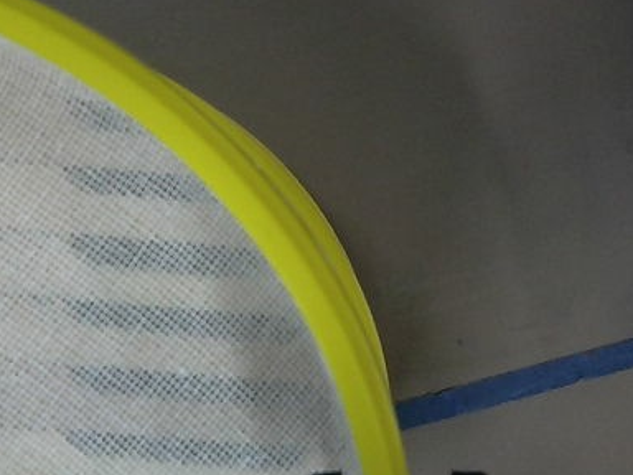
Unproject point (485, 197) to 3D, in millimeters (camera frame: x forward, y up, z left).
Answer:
(250, 13, -55)

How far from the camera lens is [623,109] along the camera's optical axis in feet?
0.816

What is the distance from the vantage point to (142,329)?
0.539 ft

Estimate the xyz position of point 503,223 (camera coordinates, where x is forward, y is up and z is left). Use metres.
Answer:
(0.251, 0.005, -0.062)

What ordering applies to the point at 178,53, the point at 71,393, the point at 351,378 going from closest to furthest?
the point at 351,378
the point at 71,393
the point at 178,53

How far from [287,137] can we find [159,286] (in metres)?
0.098

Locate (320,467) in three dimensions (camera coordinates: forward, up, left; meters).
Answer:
(0.168, -0.051, -0.001)

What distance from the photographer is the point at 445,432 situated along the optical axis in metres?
0.257

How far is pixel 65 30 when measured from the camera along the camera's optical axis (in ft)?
0.445

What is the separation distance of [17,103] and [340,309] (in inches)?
3.01

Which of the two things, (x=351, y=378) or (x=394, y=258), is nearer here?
(x=351, y=378)

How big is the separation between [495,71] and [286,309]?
0.126 metres

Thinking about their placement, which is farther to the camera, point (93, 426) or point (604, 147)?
point (604, 147)

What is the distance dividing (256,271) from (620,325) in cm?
14.9

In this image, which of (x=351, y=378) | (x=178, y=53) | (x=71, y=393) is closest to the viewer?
(x=351, y=378)

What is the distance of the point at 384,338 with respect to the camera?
25.4 centimetres

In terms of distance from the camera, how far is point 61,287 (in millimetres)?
163

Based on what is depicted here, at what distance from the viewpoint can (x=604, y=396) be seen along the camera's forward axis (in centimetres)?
25.6

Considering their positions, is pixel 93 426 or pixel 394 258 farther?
pixel 394 258

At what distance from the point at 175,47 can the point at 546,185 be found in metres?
0.128

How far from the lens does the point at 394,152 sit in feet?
0.815

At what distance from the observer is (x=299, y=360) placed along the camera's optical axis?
165 mm

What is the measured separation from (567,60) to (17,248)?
17.8 cm
